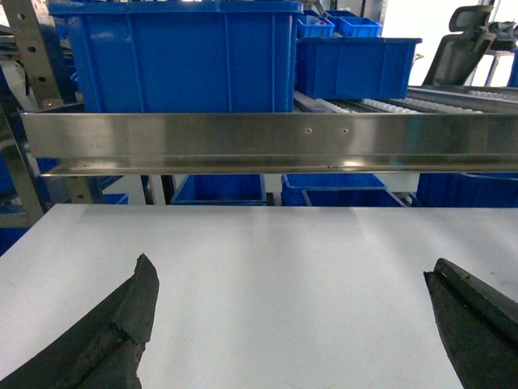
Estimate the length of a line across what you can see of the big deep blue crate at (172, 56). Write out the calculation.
True size ≈ 32.8 cm
Opposite edges: (74, 56), (294, 56)
Size in the image = 294 - 74 = 220 px
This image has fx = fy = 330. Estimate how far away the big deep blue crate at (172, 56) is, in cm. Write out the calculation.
Depth = focal length · true size / size in the image = 330 · 32.8 / 220 = 49.2 cm
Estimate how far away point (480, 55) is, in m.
2.14
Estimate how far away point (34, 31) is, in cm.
54.5
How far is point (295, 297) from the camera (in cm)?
42.4
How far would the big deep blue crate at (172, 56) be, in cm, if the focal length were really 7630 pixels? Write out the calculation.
Depth = focal length · true size / size in the image = 7630 · 32.8 / 220 = 1137.6 cm
